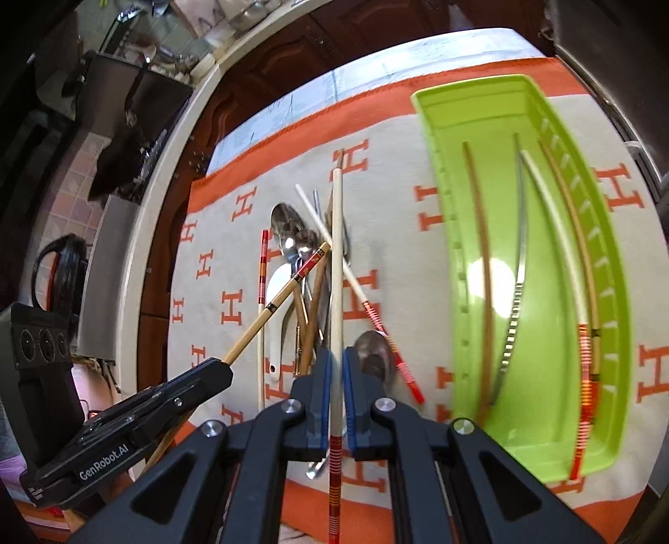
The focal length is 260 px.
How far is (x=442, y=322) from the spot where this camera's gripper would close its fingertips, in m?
0.083

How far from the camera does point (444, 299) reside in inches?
6.62

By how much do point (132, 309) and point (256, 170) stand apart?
34.1 cm

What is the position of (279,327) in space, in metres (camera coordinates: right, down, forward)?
(-0.054, 0.038, 0.241)

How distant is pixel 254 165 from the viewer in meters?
0.338

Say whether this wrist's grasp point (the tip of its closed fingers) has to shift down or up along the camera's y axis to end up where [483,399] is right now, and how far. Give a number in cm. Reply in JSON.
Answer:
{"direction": "down", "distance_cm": 3.6}

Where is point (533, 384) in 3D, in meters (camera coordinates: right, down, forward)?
(0.128, 0.062, 0.119)

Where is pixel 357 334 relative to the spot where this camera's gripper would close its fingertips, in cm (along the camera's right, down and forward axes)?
(1.6, -0.1, 6.9)

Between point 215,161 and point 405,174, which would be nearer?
point 405,174

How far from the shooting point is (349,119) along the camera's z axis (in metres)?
0.254

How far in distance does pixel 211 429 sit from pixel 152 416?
0.045m

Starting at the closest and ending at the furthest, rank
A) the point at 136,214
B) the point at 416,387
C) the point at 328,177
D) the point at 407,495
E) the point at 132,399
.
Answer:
the point at 407,495
the point at 132,399
the point at 416,387
the point at 328,177
the point at 136,214

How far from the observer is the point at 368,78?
0.266m

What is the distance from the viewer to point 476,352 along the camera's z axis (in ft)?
0.479

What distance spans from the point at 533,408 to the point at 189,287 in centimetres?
44.9

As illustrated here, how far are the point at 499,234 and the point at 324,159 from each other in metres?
0.198

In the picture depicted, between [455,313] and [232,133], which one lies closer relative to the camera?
[455,313]

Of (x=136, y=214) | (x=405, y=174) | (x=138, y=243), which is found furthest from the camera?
(x=136, y=214)

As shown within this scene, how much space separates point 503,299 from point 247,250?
0.274 meters

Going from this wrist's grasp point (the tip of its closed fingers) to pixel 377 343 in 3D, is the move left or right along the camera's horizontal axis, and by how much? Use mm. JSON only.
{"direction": "right", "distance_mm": 28}

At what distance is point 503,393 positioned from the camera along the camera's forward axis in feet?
0.427

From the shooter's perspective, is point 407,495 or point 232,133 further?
point 232,133

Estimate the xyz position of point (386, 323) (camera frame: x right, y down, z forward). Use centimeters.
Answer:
(3.8, 2.6, 18.7)

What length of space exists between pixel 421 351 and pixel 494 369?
0.177 ft

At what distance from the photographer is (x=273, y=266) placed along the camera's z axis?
0.266m

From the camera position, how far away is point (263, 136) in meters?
0.363

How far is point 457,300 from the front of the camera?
4.91 inches
